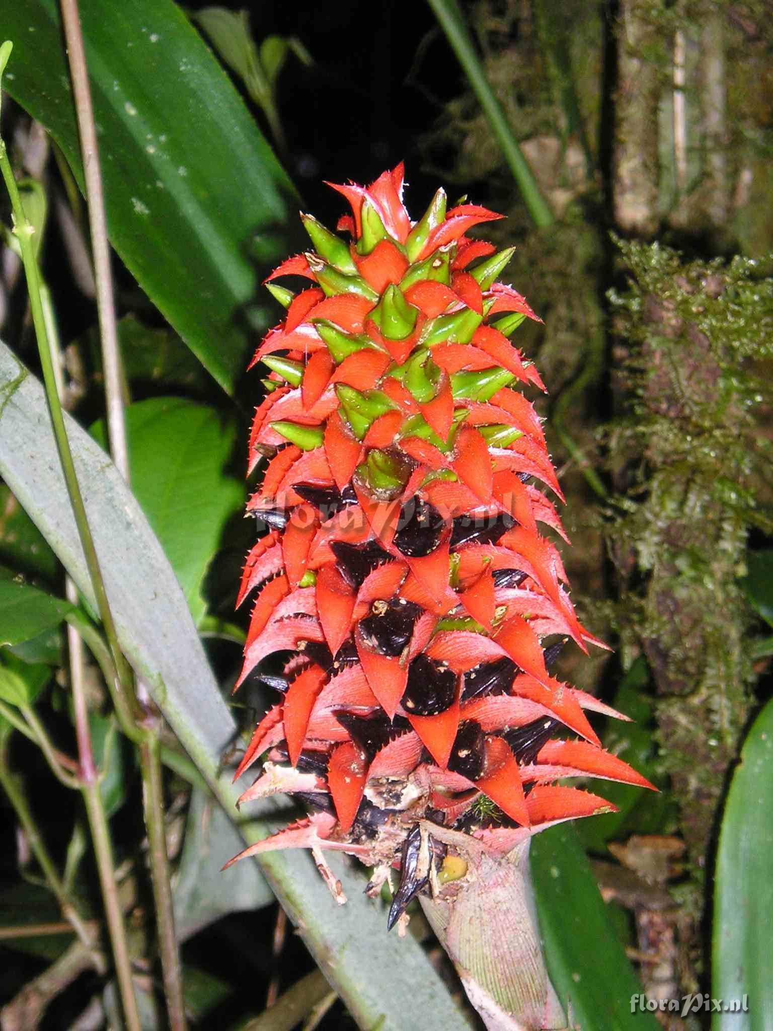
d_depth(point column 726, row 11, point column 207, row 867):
0.080 metres
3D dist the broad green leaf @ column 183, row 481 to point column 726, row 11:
0.280 metres
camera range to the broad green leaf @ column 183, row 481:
0.326 metres
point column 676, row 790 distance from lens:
0.387 metres
